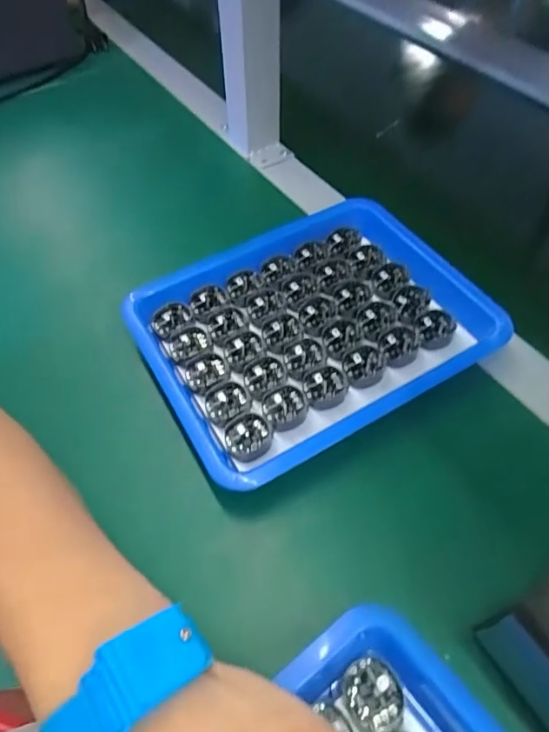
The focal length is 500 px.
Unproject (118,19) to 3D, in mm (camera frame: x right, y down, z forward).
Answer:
(-222, -492, 717)

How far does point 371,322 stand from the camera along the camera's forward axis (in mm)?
346

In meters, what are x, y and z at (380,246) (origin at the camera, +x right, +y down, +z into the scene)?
(0.080, -0.090, 0.382)

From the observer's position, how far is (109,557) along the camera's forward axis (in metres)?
0.230

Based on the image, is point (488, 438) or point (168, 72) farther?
point (168, 72)

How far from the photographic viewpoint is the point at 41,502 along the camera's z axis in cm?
23.9

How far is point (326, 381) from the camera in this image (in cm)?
31.9

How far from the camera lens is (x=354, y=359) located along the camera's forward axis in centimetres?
32.7

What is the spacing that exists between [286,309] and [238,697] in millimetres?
236

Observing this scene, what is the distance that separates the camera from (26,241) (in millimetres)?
660

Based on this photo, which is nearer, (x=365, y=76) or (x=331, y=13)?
(x=331, y=13)

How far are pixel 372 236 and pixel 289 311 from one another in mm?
95

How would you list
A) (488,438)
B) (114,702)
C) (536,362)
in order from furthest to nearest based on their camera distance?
1. (536,362)
2. (488,438)
3. (114,702)

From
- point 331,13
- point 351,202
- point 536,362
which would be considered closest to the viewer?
point 536,362

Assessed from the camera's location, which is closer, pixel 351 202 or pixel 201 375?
pixel 201 375

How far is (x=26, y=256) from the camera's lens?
0.680 meters

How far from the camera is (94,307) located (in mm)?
717

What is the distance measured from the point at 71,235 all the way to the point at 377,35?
80.8cm

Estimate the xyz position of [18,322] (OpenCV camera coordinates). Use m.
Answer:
(-0.371, -0.064, 0.732)

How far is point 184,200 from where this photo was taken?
1.987 feet

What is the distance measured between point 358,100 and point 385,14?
0.236 meters

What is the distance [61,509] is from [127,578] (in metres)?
0.047

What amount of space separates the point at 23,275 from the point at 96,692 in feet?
2.093
